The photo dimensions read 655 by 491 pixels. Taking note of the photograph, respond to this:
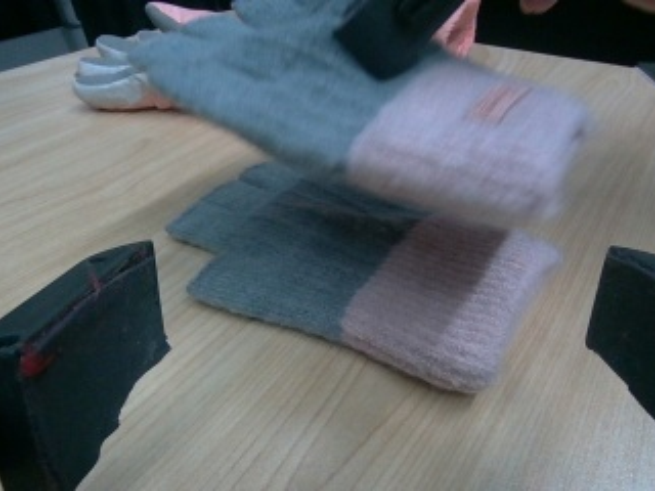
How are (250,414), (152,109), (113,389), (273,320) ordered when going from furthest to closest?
1. (152,109)
2. (273,320)
3. (250,414)
4. (113,389)

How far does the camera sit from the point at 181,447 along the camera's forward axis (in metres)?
0.130

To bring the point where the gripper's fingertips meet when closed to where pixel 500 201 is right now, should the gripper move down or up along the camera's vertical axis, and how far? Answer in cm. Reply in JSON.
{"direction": "up", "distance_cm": 1.8}

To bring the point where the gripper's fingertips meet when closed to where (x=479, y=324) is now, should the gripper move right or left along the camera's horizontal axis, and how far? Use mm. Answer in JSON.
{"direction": "right", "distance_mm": 39}

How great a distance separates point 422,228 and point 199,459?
116 mm

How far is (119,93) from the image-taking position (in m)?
0.319

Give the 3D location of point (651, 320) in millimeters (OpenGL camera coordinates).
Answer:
(56, -13, -75)

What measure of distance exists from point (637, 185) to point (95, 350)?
0.857 ft

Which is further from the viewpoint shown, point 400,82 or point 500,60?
point 500,60

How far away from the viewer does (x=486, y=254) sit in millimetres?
169

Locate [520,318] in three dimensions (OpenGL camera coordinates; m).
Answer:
(0.072, -0.027, -0.163)

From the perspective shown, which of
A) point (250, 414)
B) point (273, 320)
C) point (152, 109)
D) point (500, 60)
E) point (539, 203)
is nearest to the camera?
point (539, 203)

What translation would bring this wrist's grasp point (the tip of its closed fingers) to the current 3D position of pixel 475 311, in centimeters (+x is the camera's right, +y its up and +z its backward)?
(3.9, -1.6, -3.7)

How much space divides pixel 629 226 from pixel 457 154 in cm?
13.9

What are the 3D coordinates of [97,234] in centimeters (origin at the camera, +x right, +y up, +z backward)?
(-11.1, 0.5, -21.4)

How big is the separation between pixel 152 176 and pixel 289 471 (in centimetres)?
19.0

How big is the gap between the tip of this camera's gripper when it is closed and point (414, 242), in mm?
69

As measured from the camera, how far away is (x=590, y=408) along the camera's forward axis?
0.440 feet

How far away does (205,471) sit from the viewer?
12.4 centimetres

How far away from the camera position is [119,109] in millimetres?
330

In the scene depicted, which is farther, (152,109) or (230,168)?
(152,109)

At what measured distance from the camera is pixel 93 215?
22.7cm

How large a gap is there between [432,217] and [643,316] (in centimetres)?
11.3

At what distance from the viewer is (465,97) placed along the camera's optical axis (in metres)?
0.133

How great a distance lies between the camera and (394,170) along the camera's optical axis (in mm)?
119

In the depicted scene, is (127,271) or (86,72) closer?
(127,271)

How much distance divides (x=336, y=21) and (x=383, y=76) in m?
0.028
